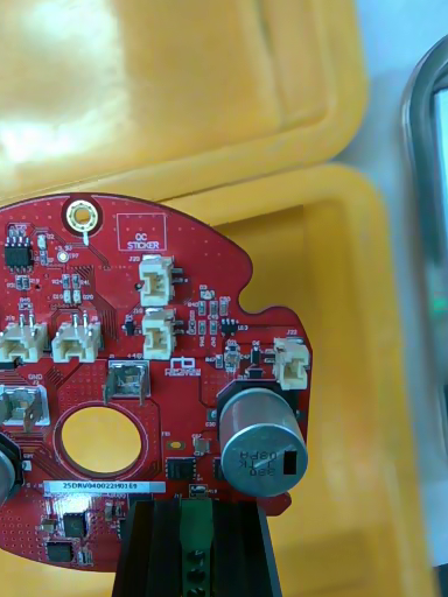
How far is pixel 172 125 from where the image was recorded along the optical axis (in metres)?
0.245

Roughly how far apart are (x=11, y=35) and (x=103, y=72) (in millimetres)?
50

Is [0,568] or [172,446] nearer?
[172,446]

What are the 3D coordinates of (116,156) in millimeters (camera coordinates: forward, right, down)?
(246, -59, -77)

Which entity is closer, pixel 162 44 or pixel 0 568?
pixel 162 44

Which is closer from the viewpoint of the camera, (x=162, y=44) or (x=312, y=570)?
(x=162, y=44)

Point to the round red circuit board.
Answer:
(105,392)

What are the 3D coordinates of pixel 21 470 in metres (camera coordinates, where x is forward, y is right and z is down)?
(0.105, -0.048, 0.041)

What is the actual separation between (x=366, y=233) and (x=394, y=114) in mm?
96

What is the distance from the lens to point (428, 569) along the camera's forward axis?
24.5 centimetres

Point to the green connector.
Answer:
(195, 538)

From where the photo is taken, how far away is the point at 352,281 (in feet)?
0.685

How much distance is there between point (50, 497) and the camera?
108 mm

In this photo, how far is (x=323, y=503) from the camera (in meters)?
0.305

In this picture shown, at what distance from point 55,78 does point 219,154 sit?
11.3 cm

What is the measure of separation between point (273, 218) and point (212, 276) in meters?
0.170

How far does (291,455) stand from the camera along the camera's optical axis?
0.301 ft

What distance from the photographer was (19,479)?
106 millimetres

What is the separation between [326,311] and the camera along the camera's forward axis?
10.48 inches
